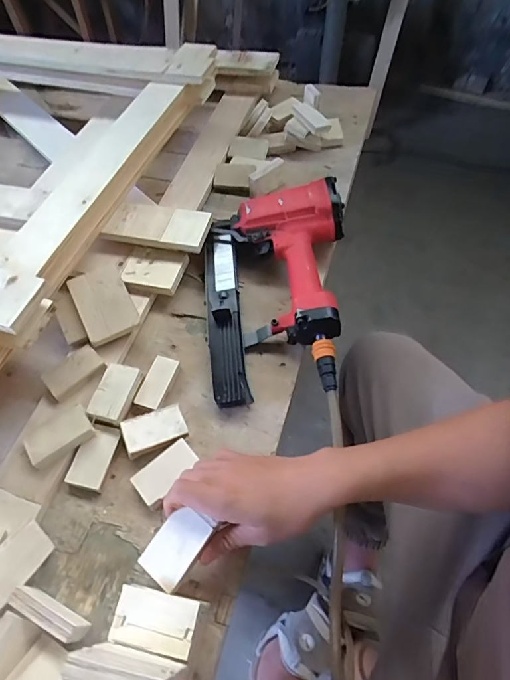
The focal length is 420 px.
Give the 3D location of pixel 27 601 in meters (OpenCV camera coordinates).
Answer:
(-0.209, 0.241, 0.389)

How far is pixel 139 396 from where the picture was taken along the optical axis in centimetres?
52.5

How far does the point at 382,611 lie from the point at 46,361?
2.357ft

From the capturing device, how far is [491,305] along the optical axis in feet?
4.92

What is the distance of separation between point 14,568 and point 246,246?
1.567 ft

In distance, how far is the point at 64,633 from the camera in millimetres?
379

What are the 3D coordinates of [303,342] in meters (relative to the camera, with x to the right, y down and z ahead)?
(0.064, 0.004, 0.558)

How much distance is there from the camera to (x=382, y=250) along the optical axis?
1530 millimetres

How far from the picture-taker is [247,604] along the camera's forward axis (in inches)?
38.31

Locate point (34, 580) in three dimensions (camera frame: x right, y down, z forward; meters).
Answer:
(-0.227, 0.248, 0.435)

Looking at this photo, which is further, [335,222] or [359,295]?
[359,295]

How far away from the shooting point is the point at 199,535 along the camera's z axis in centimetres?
39.4

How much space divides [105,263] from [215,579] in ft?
1.44

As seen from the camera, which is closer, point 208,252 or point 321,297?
point 321,297

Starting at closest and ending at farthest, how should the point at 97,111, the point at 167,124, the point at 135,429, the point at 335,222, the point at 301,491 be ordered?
the point at 301,491 → the point at 135,429 → the point at 335,222 → the point at 167,124 → the point at 97,111

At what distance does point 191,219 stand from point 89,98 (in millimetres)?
581

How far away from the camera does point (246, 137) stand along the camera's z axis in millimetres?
808

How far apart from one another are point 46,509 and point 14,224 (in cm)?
44.4

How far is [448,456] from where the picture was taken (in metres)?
0.40

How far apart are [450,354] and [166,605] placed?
4.259 feet

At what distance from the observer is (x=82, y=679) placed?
0.29 m

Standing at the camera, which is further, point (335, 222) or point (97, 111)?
point (97, 111)

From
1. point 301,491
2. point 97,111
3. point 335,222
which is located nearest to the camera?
point 301,491
